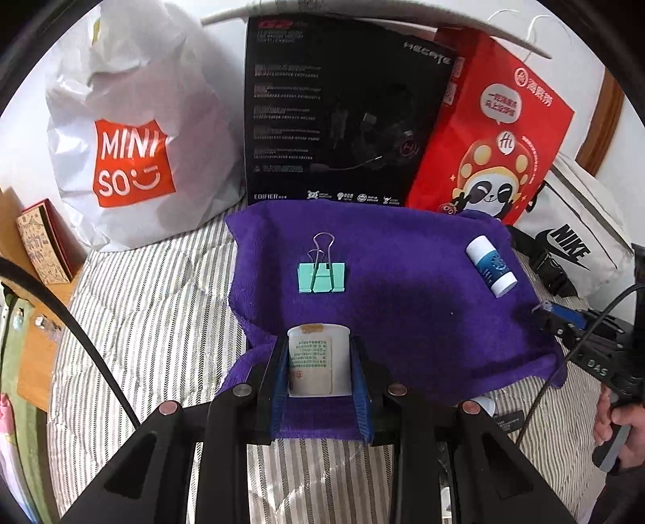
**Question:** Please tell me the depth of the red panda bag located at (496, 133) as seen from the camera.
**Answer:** 20.3 cm

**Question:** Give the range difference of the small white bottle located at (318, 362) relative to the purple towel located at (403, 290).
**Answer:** -14.1 cm

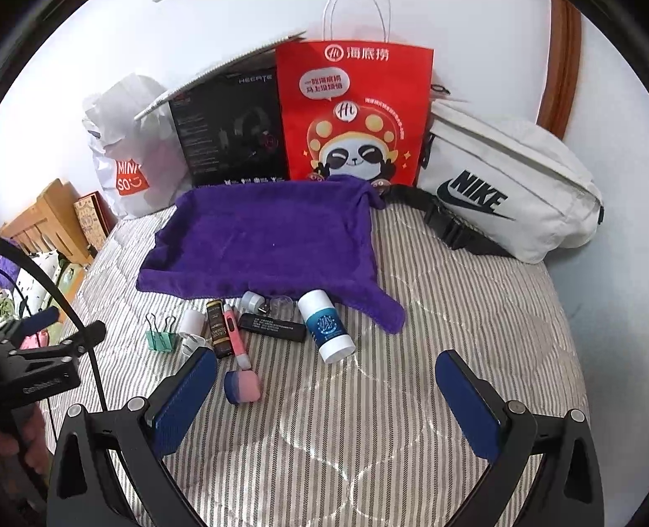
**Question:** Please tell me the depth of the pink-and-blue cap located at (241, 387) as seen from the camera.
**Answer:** 22.5 cm

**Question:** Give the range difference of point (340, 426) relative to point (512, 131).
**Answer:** -4.7 cm

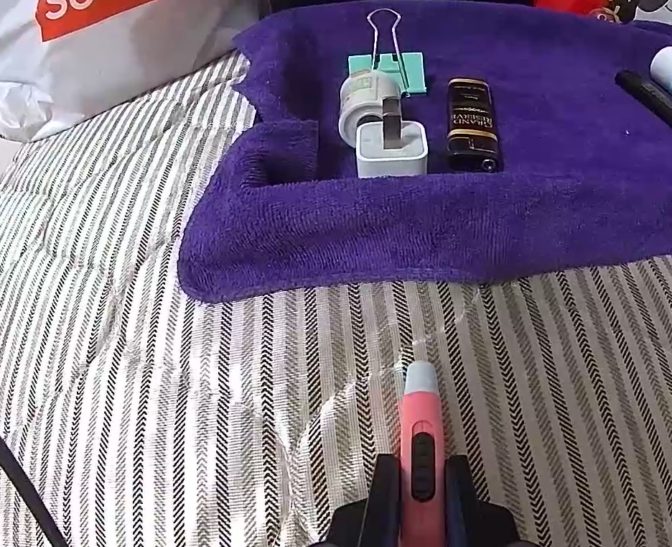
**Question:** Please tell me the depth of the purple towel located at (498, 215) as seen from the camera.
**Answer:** 13.7 cm

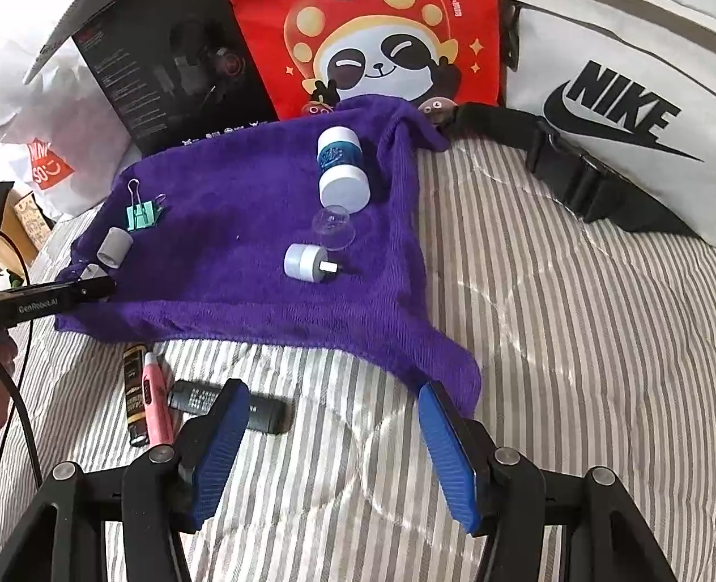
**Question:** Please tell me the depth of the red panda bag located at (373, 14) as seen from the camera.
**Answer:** 22.2 cm

